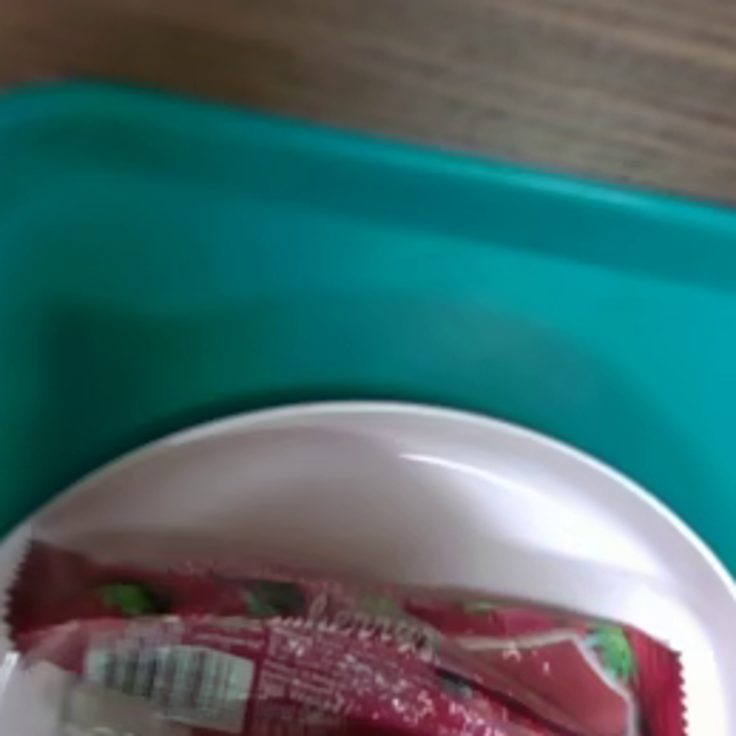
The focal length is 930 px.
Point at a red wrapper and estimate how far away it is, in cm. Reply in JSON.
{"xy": [274, 660], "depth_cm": 15.9}
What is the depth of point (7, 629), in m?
0.17
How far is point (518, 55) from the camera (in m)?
0.17
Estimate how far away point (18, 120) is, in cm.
15.3
